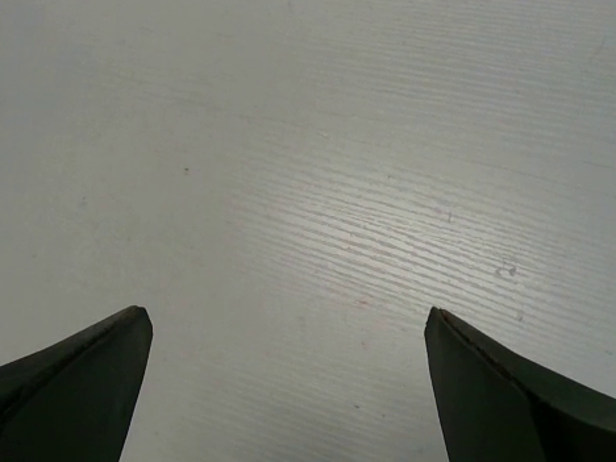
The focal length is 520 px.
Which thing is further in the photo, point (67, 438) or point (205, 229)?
point (205, 229)

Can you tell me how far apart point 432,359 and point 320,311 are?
127mm

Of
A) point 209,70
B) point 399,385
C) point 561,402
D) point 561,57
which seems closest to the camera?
point 561,402

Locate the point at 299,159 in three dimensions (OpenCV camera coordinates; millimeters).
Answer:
(-5, -39, 289)

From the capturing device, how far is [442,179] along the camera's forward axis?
0.881ft

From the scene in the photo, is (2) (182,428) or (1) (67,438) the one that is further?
(2) (182,428)

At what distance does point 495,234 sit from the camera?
0.26 metres

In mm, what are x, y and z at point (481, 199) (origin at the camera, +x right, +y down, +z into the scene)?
(88, -16, 262)

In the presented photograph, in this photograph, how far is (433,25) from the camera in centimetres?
29.0

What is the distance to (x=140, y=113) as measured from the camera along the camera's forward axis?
1.052 feet

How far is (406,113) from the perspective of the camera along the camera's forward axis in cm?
28.2

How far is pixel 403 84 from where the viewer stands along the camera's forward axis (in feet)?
0.94

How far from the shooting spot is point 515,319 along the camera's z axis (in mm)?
245

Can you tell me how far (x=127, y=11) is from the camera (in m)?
0.34

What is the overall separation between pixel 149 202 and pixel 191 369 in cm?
10.1

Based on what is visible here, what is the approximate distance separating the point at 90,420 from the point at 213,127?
0.733 feet

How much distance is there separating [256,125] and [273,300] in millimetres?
102

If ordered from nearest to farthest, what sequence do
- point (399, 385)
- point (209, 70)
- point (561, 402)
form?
point (561, 402)
point (399, 385)
point (209, 70)

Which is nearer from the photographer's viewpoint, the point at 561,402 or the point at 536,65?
the point at 561,402

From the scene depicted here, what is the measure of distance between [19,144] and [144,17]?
11.5 centimetres

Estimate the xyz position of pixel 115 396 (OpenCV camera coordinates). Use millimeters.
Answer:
(-47, 40, 122)

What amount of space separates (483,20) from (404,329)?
172 mm

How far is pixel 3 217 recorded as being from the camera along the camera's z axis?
0.33m
